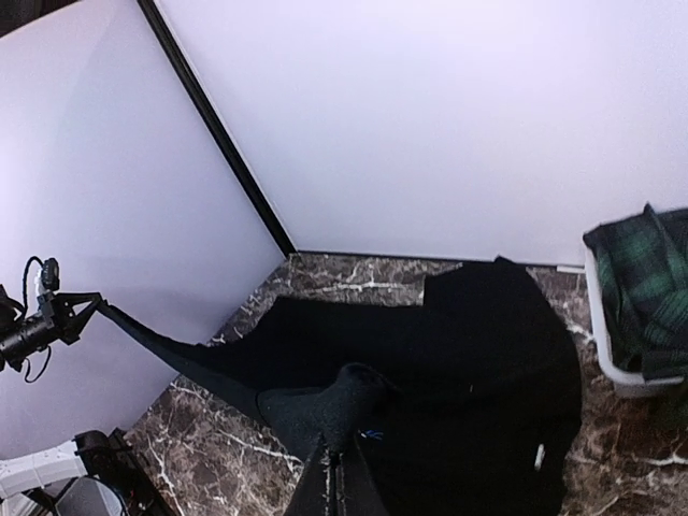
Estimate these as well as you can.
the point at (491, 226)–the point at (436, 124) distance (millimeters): 222
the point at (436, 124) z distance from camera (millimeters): 592
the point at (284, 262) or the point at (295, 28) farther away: point at (284, 262)
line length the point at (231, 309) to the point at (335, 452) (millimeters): 989
